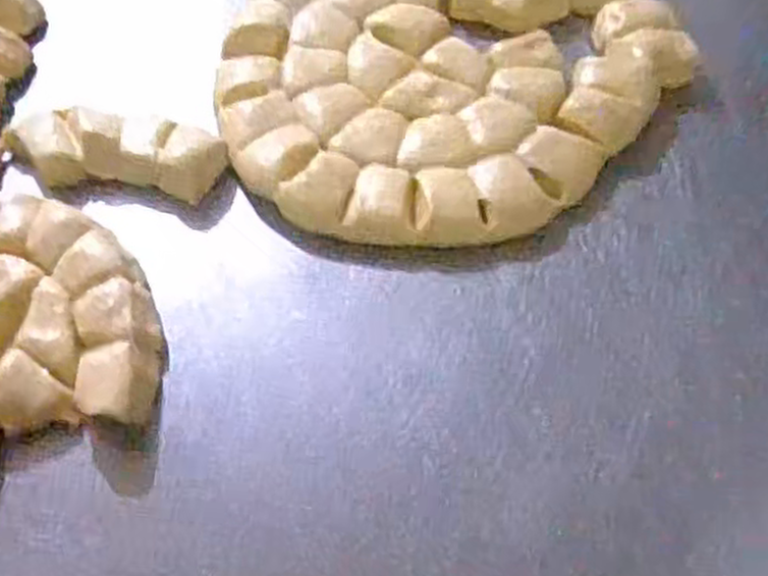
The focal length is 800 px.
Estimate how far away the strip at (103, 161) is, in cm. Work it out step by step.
Edge pixels: (6, 139), (228, 166)
True size ≈ 14.5 cm
Apparent size = √((228 − 6)² + (166 − 139)²) = 224 px
Distance from the camera = focal length × true size ÷ apparent size = 800 × 14.5 ÷ 224 = 51.8 cm
